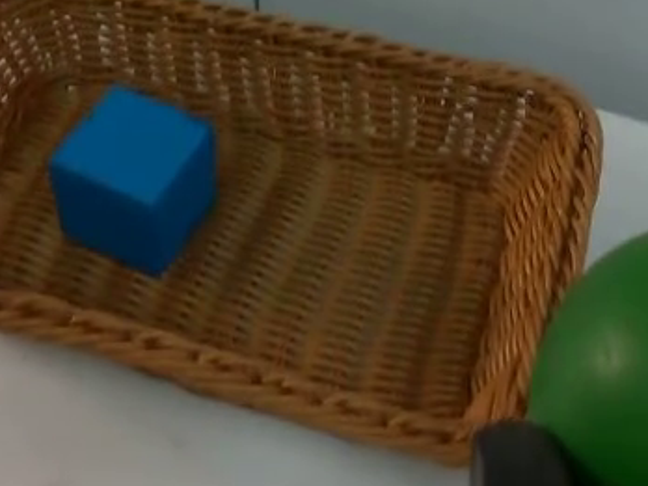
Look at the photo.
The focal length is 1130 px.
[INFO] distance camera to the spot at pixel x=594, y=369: 11.9 centimeters.
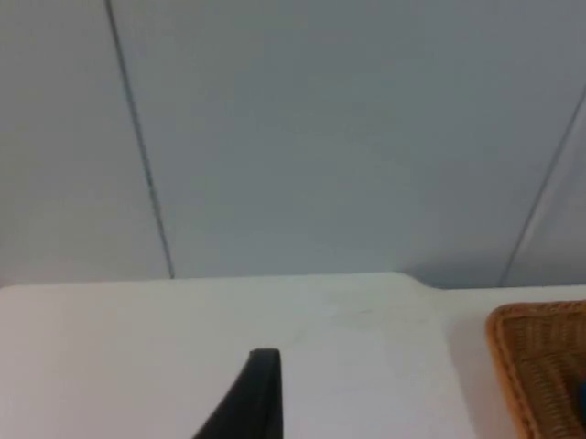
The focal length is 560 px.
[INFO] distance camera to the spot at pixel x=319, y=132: 51.0 centimeters.
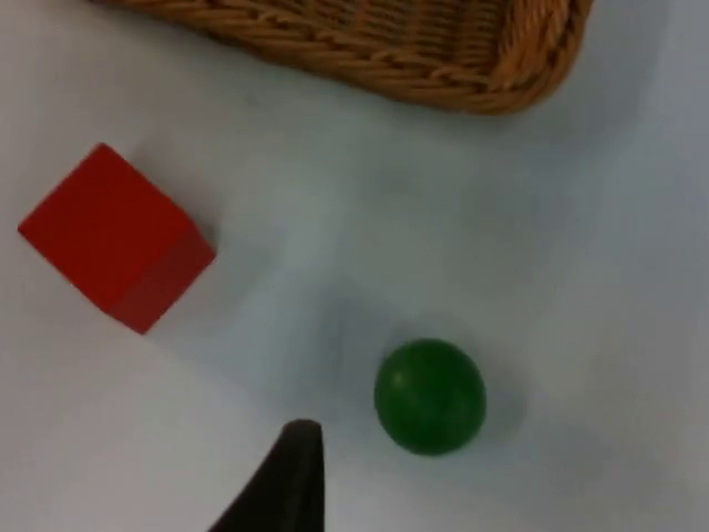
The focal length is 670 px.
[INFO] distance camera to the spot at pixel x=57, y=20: 33.7 centimeters.
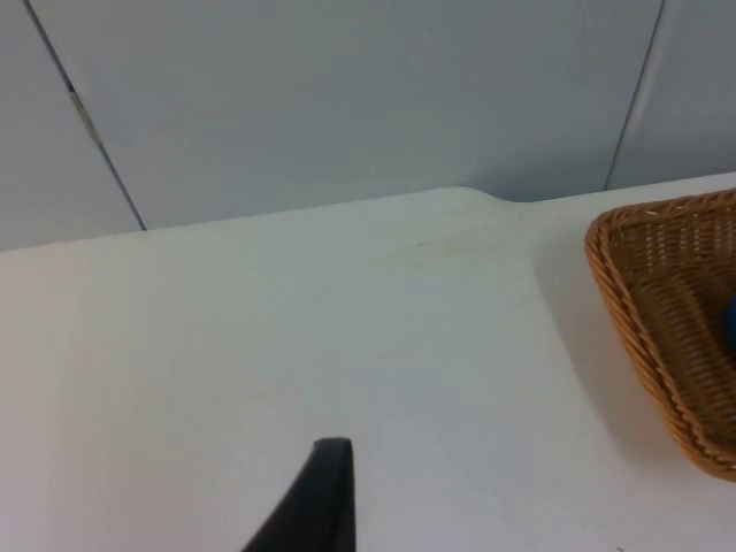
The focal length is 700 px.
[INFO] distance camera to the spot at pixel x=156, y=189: 54.2 centimeters.
